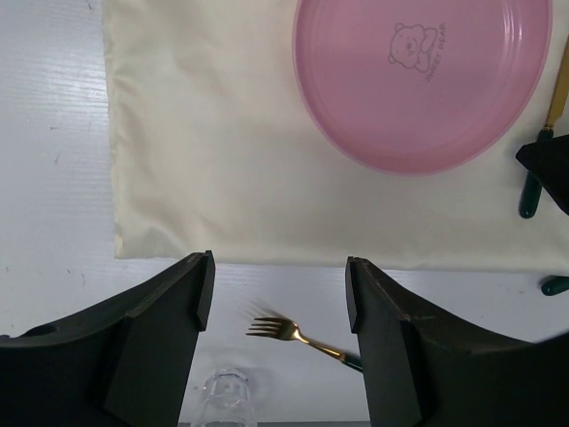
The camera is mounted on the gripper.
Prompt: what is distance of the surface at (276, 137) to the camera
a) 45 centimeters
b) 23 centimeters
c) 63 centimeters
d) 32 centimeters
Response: d) 32 centimeters

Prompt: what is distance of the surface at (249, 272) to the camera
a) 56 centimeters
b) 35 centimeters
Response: b) 35 centimeters

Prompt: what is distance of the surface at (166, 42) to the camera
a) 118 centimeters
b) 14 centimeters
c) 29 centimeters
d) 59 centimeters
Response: c) 29 centimeters

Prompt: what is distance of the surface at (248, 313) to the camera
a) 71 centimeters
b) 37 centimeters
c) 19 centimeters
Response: b) 37 centimeters

